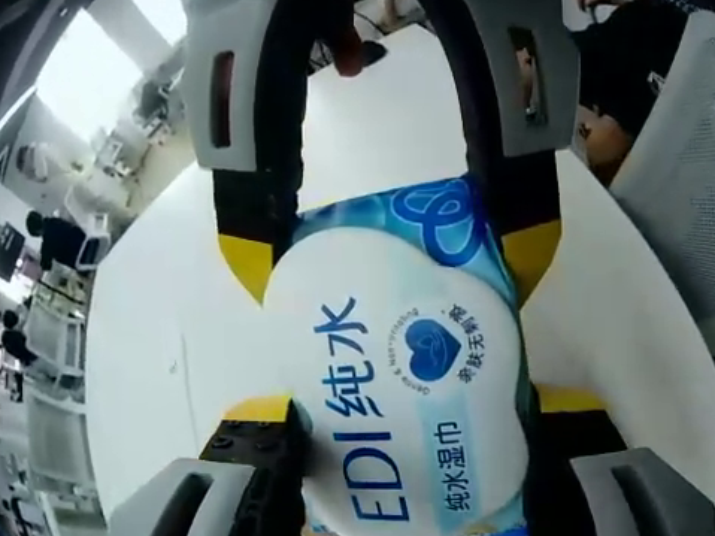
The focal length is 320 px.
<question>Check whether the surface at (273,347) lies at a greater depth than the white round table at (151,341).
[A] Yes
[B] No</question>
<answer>B</answer>
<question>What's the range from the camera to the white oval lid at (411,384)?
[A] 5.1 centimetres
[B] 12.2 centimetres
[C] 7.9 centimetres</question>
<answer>C</answer>
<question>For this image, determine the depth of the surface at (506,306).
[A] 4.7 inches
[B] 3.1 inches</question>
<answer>B</answer>
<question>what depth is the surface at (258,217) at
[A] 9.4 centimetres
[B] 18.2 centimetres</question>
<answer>A</answer>
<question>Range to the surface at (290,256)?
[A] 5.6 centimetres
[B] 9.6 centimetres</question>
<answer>B</answer>
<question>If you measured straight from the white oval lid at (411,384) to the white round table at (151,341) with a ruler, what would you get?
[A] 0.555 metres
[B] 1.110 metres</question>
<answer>A</answer>
